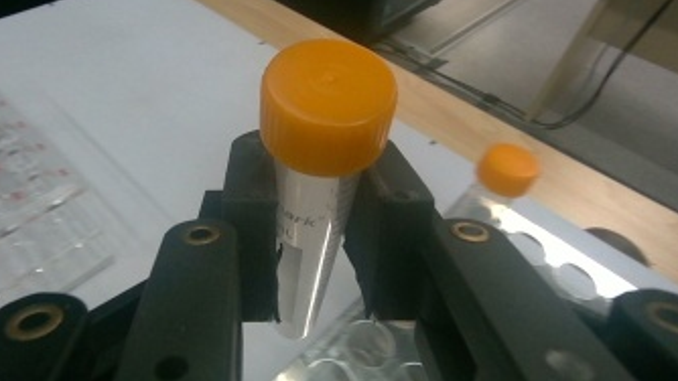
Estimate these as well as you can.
The distance between the lens and the orange-capped tube @ (327, 86) is 6.1 cm.
In reality, the orange cap @ (510, 169) is 2.0 cm wide.
The orange cap @ (510, 169) lies at roughly 16.5 cm from the camera.
